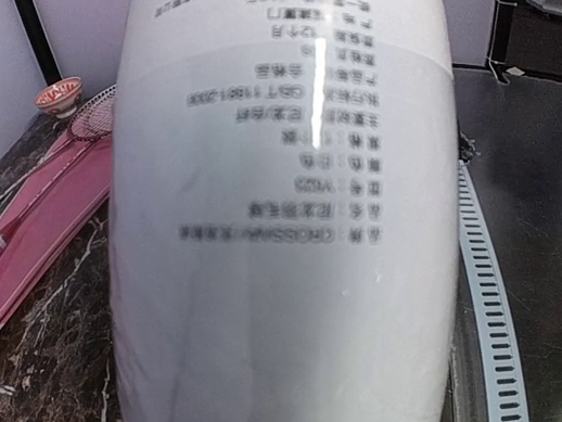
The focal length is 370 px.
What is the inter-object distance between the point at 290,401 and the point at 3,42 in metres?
0.938

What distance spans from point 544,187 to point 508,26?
396mm

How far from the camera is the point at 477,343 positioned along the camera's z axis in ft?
0.909

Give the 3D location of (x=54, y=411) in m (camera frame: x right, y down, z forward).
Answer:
(-0.205, 0.181, 0.260)

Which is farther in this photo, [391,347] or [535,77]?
[535,77]

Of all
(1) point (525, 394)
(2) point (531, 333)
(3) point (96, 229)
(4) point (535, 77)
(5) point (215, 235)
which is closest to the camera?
(5) point (215, 235)

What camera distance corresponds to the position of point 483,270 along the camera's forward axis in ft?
1.080

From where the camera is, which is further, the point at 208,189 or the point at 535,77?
the point at 535,77

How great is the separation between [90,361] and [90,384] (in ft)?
0.079

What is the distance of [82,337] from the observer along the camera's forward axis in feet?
1.037

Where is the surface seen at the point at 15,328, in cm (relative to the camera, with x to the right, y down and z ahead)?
(-29.5, 12.7, 32.6)

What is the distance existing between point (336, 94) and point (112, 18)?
2.828ft

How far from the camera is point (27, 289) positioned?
355 millimetres

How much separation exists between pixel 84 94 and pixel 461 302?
0.953 m

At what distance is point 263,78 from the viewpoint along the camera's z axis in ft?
0.161

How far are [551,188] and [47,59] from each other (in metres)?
1.056

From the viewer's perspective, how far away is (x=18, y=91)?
0.685 m

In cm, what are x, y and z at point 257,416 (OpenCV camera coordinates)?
(-0.3, 2.8, 4.6)

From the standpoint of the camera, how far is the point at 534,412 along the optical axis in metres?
0.223

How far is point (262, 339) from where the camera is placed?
0.153ft

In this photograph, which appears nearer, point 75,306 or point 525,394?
point 525,394

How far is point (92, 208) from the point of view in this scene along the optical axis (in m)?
0.440

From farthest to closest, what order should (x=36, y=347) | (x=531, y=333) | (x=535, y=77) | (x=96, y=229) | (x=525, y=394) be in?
(x=535, y=77) → (x=96, y=229) → (x=36, y=347) → (x=531, y=333) → (x=525, y=394)
